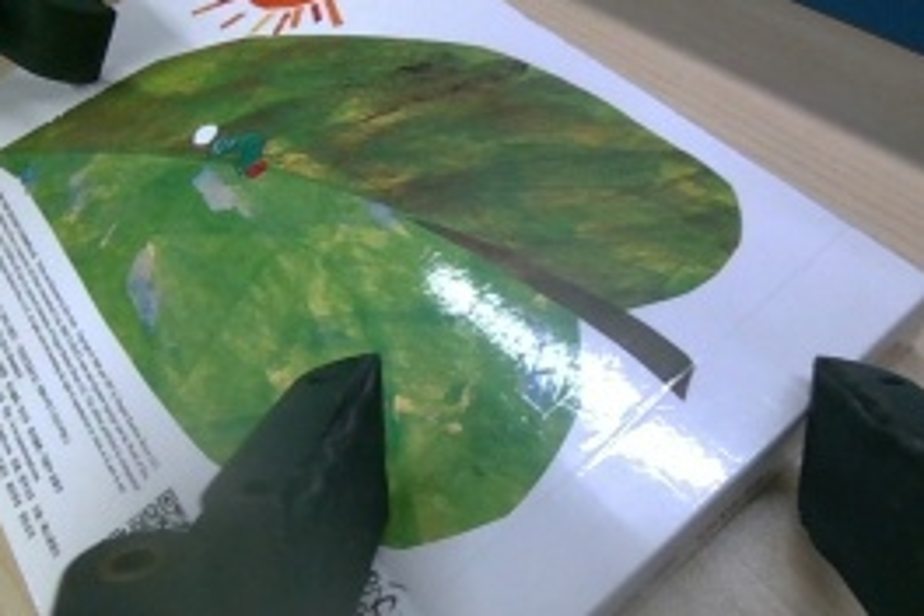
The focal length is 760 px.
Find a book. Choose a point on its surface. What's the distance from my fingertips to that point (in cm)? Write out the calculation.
Where the fingertips would meet: pixel (590, 407), depth ≈ 11.2 cm
Book: pixel (348, 176), depth ≈ 12.7 cm
Forward = object depth - fingertip depth = 12.7 - 11.2 = 1.5 cm
Right of the fingertips ≈ -3.9 cm
Down from the fingertips ≈ -3.8 cm
Total distance = √(forward² + right² + down²) = √(1.5² + (-3.9)² + (-3.8)²) = 5.6 cm
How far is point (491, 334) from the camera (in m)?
0.10
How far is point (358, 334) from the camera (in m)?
0.10
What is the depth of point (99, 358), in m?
0.12
